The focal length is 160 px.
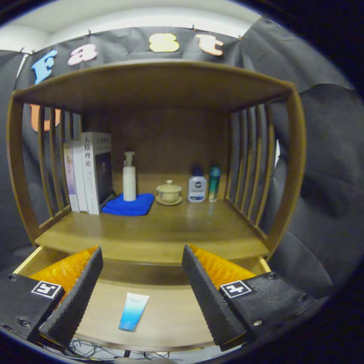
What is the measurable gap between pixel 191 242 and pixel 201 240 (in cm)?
2.4

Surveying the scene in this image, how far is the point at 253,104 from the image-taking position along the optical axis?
1.148 ft

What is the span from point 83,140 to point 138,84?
8.72 inches

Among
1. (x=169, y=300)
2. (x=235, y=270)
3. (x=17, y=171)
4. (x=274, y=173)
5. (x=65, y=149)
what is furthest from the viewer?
(x=274, y=173)

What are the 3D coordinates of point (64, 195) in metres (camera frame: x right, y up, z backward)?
(-0.352, -0.047, -0.398)

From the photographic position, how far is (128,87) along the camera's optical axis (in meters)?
0.28

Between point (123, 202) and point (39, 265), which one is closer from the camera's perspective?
point (39, 265)

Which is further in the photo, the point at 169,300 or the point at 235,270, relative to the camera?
the point at 169,300

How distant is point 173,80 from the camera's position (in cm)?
25.7

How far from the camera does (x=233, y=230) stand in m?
0.38

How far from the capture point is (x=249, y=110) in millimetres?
384

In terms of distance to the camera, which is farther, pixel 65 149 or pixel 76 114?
pixel 76 114

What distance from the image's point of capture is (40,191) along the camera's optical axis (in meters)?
0.81

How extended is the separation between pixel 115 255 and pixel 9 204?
1076 millimetres

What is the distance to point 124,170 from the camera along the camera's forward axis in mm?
510

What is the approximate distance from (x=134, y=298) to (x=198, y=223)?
274mm

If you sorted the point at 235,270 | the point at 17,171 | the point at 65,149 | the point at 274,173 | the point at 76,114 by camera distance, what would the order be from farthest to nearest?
the point at 274,173, the point at 76,114, the point at 65,149, the point at 17,171, the point at 235,270

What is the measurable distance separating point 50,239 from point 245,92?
1.911 feet

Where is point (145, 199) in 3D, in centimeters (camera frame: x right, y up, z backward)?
(-12.2, -6.8, -53.7)

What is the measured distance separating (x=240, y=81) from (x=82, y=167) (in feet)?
1.47

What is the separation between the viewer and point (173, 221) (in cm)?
42.4

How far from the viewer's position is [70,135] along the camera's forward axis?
1.286ft

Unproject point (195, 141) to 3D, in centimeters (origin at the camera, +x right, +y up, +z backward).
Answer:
(5.0, 15.6, -54.4)
